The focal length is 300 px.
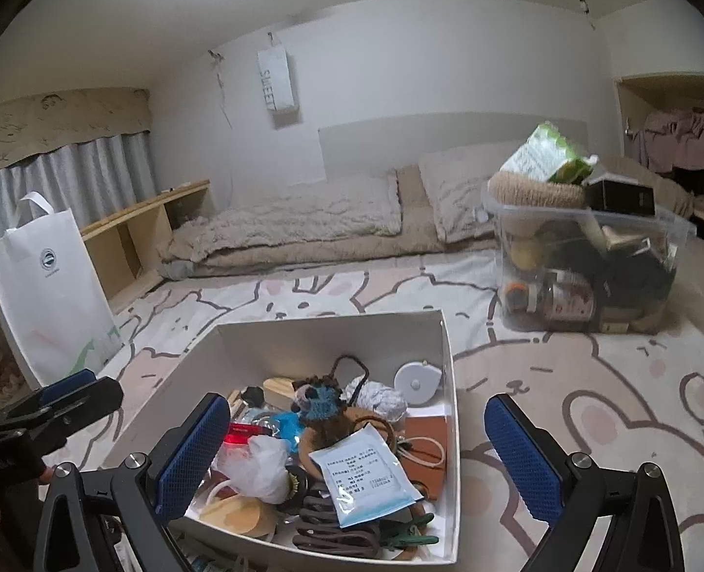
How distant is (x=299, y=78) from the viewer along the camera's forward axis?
0.99m

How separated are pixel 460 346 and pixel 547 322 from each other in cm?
15.1

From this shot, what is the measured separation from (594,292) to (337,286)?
0.52 meters

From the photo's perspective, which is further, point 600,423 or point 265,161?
point 265,161

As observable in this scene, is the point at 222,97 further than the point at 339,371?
Yes

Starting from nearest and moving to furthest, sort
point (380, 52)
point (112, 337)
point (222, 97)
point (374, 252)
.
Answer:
point (112, 337), point (374, 252), point (380, 52), point (222, 97)

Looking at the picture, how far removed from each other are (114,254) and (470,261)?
1.27m

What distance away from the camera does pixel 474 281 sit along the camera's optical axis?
22.91 inches

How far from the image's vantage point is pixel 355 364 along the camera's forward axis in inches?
14.33

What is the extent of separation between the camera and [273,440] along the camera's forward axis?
24.8 centimetres

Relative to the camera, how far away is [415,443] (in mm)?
265

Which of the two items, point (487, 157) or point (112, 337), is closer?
point (112, 337)

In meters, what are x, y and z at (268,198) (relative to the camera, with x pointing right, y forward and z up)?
(-0.283, 0.969, 0.300)

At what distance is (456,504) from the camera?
12.4cm

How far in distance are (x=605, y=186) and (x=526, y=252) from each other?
0.17m

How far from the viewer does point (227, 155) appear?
1178 mm

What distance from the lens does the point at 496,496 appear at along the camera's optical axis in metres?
0.20

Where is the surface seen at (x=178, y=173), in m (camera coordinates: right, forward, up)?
(-0.852, 1.236, 0.571)

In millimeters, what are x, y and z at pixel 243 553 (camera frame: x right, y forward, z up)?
(-84, 147, -197)

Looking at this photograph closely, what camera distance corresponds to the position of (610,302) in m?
0.34

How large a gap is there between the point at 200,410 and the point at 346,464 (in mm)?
174

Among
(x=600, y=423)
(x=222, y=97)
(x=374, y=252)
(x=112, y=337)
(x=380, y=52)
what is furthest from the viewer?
(x=222, y=97)

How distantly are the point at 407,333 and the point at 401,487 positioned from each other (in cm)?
17.8
